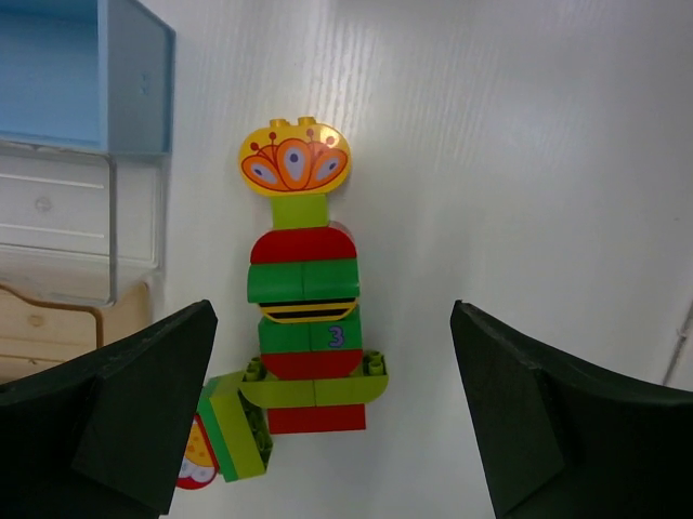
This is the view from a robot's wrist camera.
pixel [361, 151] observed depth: 26.5 cm
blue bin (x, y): [139, 81]
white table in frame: yes
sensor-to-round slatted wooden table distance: not found
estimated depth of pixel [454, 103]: 25.8 cm
